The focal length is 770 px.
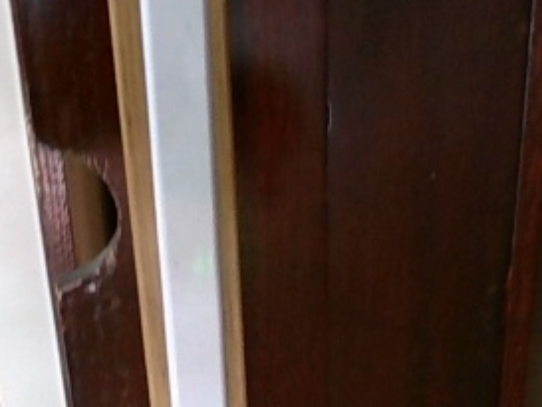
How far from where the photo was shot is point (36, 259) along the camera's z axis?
12.31 inches

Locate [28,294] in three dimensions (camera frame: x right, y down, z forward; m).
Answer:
(-0.101, 0.038, 0.318)

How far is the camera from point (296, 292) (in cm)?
22.1

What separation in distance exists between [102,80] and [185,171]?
0.034 m

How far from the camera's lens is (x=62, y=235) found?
0.793 ft

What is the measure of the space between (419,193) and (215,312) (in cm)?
14.6

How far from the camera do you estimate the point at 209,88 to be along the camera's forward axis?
178 mm

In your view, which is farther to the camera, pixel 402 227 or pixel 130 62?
pixel 402 227

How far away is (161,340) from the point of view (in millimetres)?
212

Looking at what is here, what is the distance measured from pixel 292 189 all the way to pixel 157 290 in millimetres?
45

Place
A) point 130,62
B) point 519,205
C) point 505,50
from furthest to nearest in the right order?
point 519,205, point 505,50, point 130,62

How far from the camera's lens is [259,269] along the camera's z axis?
0.217 metres

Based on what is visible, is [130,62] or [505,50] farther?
[505,50]

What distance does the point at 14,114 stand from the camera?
292mm

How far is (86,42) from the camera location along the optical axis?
191 millimetres

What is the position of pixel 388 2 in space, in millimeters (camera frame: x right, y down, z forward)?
(44, -76, 294)

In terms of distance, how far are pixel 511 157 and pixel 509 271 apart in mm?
52

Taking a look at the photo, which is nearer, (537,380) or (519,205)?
(519,205)

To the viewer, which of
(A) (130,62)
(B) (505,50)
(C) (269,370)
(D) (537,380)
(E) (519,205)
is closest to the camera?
(A) (130,62)

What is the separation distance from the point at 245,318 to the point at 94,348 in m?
0.046

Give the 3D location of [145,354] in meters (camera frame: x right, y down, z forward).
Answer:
(-0.036, 0.044, 0.221)

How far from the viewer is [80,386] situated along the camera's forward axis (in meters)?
0.229

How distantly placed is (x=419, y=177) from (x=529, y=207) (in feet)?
0.168
